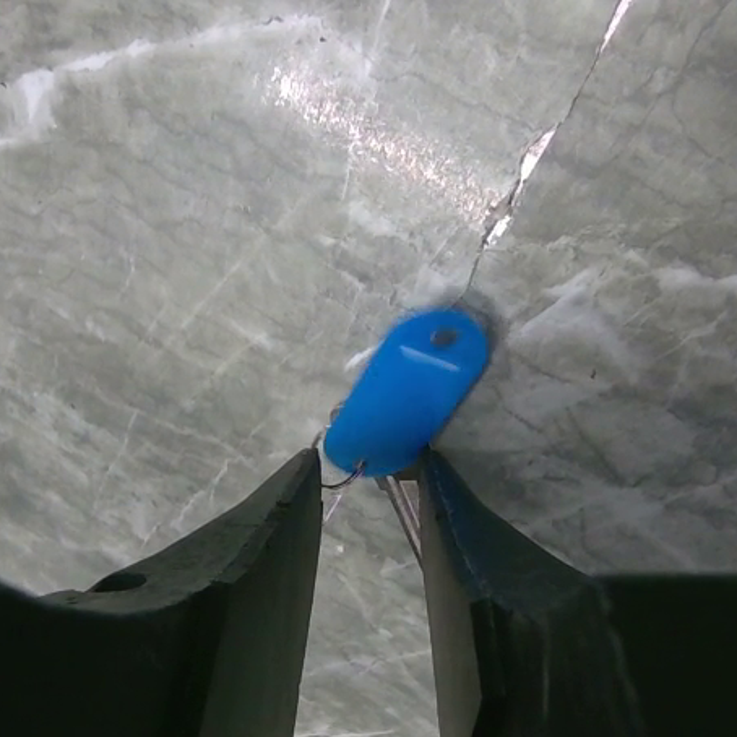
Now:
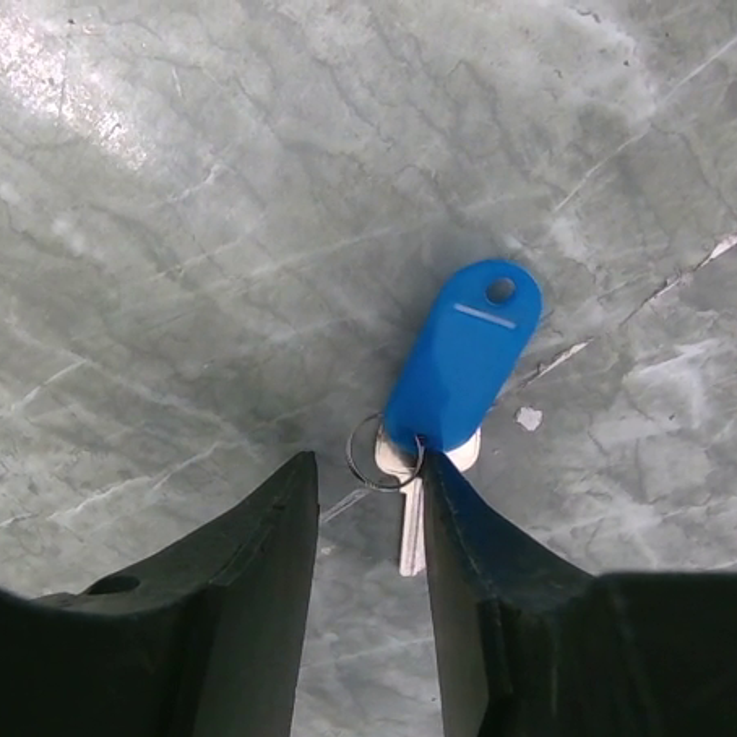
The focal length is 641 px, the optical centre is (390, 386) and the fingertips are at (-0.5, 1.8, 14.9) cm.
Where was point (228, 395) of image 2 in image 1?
[215, 421]
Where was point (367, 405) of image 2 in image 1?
[301, 414]
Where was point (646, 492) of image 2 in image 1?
[619, 472]
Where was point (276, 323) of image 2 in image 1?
[213, 359]
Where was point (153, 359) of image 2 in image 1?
[166, 402]
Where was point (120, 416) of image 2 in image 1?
[170, 447]
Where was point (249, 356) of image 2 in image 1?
[211, 388]
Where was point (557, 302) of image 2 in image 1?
[394, 281]
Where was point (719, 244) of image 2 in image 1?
[524, 160]
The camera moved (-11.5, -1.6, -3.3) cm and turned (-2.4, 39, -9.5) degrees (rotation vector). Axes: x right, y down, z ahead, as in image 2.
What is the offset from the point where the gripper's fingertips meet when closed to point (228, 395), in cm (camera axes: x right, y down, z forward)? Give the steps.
Same point in image 1: (215, 421)
Lens distortion: small
Without the rotation = (215, 421) rotated by (2.4, -39, 9.5) degrees = (-502, 305)
Shift in x = -502 - 228 = -730 px
Pixels from centre = -502 - 390 = -892 px
Depth = (focal length * move right - pixels from centre * move ahead) / shift = (641 * (-11.5) - (-892) * (-3.3)) / (-730) = (-7371.5 - 2943.6) / (-730) = -10315.1 / (-730) = 14.1 cm
Right of the camera = (x - centre x) * depth / focal length = (228 - 390) * 14.1 / 641 = -3.6 cm
Down from the camera = (y - centre y) * depth / focal length = (395 - 386) * 14.1 / 641 = 0.2 cm
Offset = (right, down, depth) - fingertips = (-3.6, 0.2, 14.1) - (-0.5, 1.8, 14.9) = (-3.1, -1.6, -0.8) cm
Between the fingers? maybe
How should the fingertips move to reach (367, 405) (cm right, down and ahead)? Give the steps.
Same point in image 1: (301, 414)
Lens distortion: small
Without the rotation = (301, 414) rotated by (2.4, -39, 9.5) degrees = (-295, 322)
Shift in x = -295 - 367 = -662 px
Pixels from centre = -295 - 390 = -685 px
Depth = (focal length * move right - pixels from centre * move ahead) / shift = (641 * (-11.5) - (-685) * (-3.3)) / (-662) = (-7371.5 - 2260.5) / (-662) = -9632 / (-662) = 14.5 cm
Right of the camera = (x - centre x) * depth / focal length = (367 - 390) * 14.5 / 641 = -0.5 cm
Down from the camera = (y - centre y) * depth / focal length = (405 - 386) * 14.5 / 641 = 0.4 cm
Offset = (right, down, depth) - fingertips = (-0.5, 0.4, 14.5) - (-0.5, 1.8, 14.9) = (0.0, -1.4, -0.4) cm
Between the fingers? maybe
